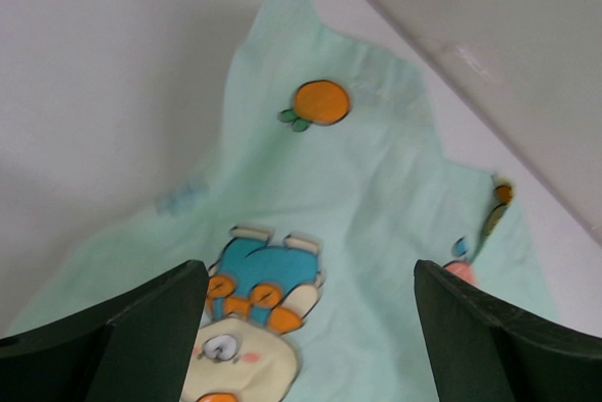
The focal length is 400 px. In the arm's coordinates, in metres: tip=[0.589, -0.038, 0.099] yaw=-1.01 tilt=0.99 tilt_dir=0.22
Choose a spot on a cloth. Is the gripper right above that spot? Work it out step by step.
Cloth: pixel (336, 185)
Spot straight below the gripper: (247, 256)
Offset right in the image ≈ 0.056 m
Offset up in the image ≈ 0.042 m
Image right, in the arm's axes = (cos(yaw), sin(yaw)) = (cos(-1.01), sin(-1.01)) = (0.532, -0.847)
Image up, in the arm's axes = (-sin(yaw), cos(yaw)) = (0.847, 0.532)
Move = offset right * image right + offset up * image up = 0.056 * (0.532, -0.847) + 0.042 * (0.847, 0.532) = (0.065, -0.025) m
Goal = tip + move = (0.589, -0.038) + (0.065, -0.025) = (0.654, -0.063) m
Distance to move = sqrt(0.065^2 + (-0.025)^2) = 0.070 m
Lined up (within 0.02 m)? 0.070 >= 0.02, so no
